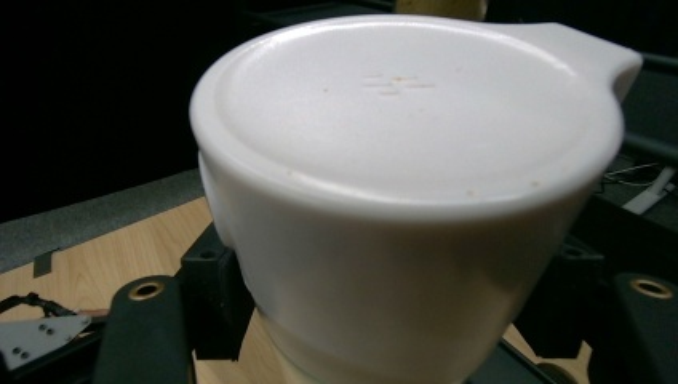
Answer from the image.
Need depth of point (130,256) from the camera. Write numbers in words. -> forty-seven centimetres
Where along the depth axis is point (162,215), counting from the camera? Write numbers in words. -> fifty-four centimetres
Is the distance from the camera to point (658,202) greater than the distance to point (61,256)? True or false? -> true
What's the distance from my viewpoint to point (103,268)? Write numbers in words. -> forty-five centimetres
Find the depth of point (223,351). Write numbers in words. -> eight centimetres
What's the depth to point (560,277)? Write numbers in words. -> seven centimetres
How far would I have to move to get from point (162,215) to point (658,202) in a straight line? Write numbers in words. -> two hundred fourteen centimetres
